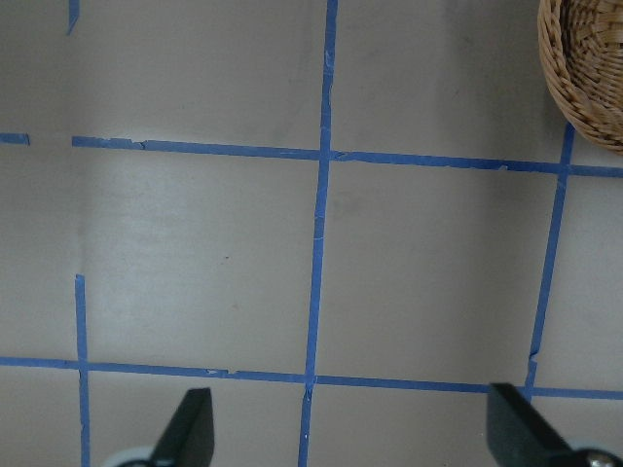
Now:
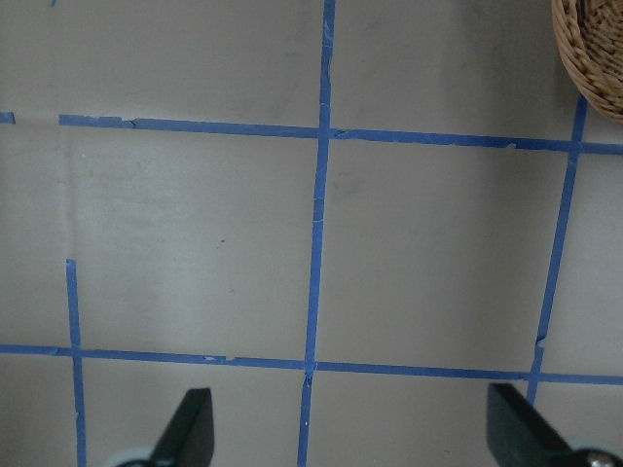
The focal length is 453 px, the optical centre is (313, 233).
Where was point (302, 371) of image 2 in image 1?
[302, 384]
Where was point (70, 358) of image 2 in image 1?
[77, 371]
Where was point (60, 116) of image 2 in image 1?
[73, 137]
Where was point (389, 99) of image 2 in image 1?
[387, 124]
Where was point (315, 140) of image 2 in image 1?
[316, 162]
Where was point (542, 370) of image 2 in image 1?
[536, 384]
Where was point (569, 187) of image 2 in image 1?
[559, 207]
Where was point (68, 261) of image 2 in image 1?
[77, 276]
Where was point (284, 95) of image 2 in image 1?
[287, 120]
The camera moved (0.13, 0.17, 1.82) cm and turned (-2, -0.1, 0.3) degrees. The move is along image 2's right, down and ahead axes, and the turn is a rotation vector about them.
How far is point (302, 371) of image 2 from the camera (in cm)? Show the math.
Same point in image 1: (302, 384)
Lens distortion: small
With the camera's turn undone = (302, 384) rotated by (2, 0.1, -0.3) degrees = (304, 367)
Parallax in y = 367 - 371 = -4 px, too small to triangulate
Depth by eye ~ 47.4 cm
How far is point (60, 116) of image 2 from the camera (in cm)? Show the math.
Same point in image 1: (73, 137)
Lens distortion: small
With the camera's turn undone = (73, 137) rotated by (2, 0.1, -0.3) degrees = (72, 122)
Parallax in x = 72 - 60 = 12 px
Pixels from centre = 72 - 313 = -241 px
Depth = (focal length * move right - pixels from centre * move ahead) / parallax = (453 * 0.13 - (-241) * 1.82) / 12 = (58.89 - (-438.62)) / 12 = 497.51 / 12 = 41.5 cm
